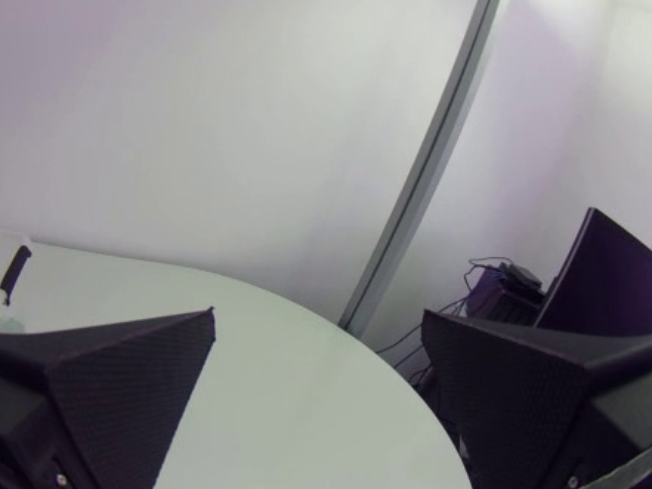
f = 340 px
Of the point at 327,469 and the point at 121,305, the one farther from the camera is the point at 121,305.
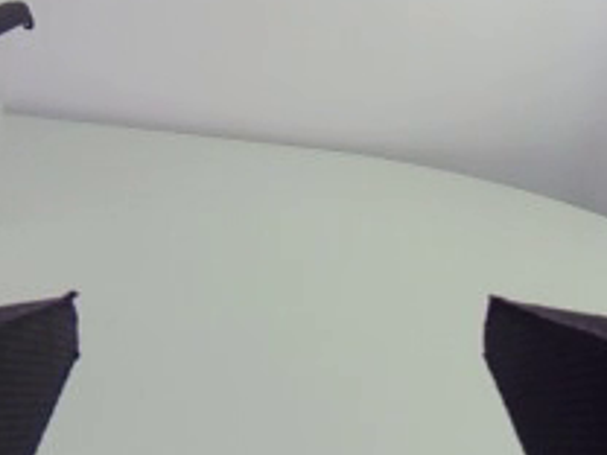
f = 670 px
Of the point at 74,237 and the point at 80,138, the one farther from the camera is the point at 80,138.
